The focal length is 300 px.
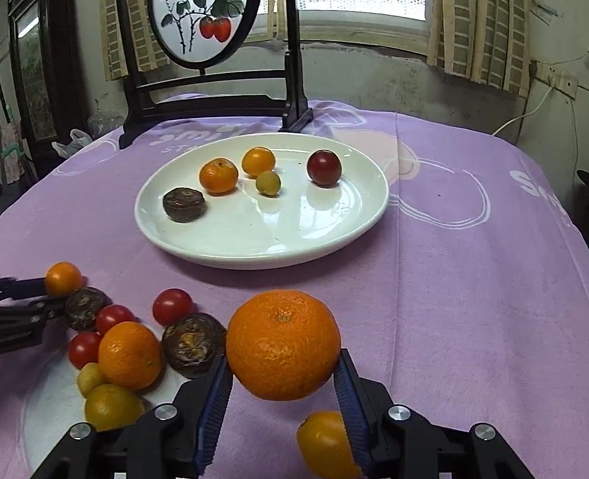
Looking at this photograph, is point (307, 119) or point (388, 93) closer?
point (307, 119)

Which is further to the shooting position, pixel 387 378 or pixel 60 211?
pixel 60 211

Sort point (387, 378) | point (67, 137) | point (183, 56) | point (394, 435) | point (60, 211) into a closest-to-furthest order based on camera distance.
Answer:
point (394, 435) < point (387, 378) < point (60, 211) < point (183, 56) < point (67, 137)

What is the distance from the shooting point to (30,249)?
277 mm

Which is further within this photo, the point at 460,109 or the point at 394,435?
the point at 460,109

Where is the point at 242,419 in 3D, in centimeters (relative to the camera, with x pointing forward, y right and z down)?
(14.8, -3.0, 10.3)

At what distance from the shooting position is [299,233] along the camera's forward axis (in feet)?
0.868

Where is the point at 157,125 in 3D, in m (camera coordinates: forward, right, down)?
(0.576, -0.295, -0.261)

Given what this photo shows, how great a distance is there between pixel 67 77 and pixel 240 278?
1666mm

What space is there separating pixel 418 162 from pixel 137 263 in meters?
0.359

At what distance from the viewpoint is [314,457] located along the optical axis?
111 millimetres

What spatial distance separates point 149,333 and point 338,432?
126mm

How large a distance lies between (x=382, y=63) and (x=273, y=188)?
0.868 meters

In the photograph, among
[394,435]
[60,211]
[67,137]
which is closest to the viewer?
[394,435]

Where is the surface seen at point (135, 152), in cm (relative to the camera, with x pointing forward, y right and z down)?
(45.8, -27.7, -16.2)

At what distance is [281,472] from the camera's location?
0.123 m

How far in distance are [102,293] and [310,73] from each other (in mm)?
1037

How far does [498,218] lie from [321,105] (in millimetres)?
400

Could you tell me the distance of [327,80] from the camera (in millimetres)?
983

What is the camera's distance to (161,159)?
1.368ft

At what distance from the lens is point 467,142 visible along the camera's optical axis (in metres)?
0.434

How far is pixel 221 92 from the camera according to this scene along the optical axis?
1.110 metres

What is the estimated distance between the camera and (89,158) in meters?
0.471
